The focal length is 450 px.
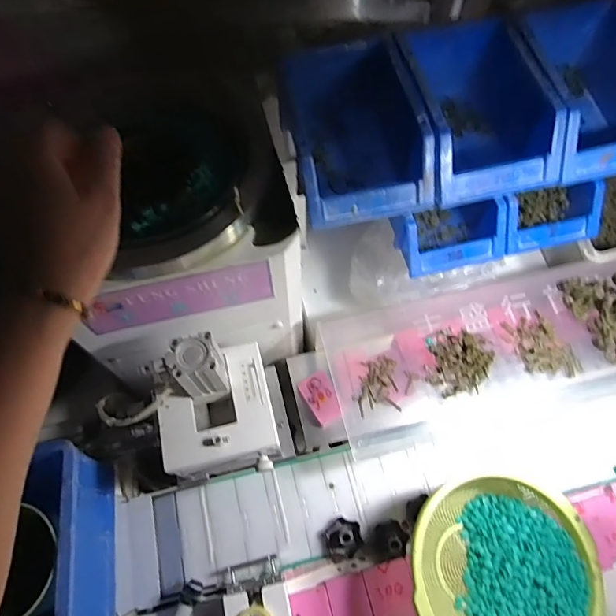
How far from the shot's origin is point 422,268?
0.551 meters

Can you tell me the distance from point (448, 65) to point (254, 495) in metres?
0.559

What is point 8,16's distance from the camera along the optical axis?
0.563 metres

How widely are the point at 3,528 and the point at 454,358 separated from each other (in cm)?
45.3

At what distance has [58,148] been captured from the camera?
0.932 feet

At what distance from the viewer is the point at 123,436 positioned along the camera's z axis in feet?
2.027

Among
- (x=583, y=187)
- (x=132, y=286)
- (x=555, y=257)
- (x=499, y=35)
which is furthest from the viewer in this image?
(x=555, y=257)

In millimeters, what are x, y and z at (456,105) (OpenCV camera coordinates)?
(167, -226, 518)

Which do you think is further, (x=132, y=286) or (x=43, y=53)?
(x=43, y=53)

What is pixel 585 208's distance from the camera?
1.868 ft

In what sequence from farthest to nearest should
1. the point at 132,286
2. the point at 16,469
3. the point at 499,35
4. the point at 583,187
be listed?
the point at 583,187 → the point at 499,35 → the point at 132,286 → the point at 16,469

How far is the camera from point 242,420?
0.495 metres

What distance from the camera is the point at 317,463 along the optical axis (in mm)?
572

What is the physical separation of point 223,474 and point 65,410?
0.244m

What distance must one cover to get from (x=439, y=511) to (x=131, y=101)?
0.587 metres

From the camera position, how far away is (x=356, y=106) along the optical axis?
0.489 metres

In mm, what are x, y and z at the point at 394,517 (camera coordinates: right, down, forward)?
(107, 262, 543)

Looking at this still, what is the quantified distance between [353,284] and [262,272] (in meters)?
0.231

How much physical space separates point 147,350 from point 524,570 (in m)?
0.494

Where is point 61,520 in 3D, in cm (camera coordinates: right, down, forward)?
(-24.9, 21.4, 43.3)

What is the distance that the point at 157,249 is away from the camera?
0.446 m

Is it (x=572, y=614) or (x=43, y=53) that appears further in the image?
(x=43, y=53)
